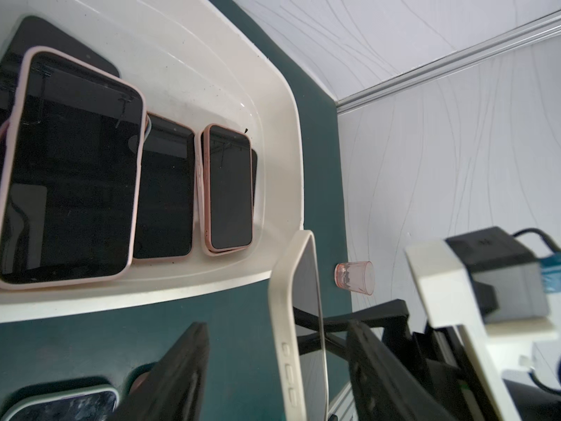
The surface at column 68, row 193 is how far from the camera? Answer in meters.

Maybe 0.160 m.

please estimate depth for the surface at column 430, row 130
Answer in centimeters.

Close to 59.7 cm.

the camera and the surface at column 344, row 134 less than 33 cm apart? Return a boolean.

false

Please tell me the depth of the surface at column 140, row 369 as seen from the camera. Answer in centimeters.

The camera is 23.4 cm from the surface at column 140, row 369.

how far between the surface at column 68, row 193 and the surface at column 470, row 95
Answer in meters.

It's about 0.751 m.

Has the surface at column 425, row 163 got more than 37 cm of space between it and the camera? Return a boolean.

true

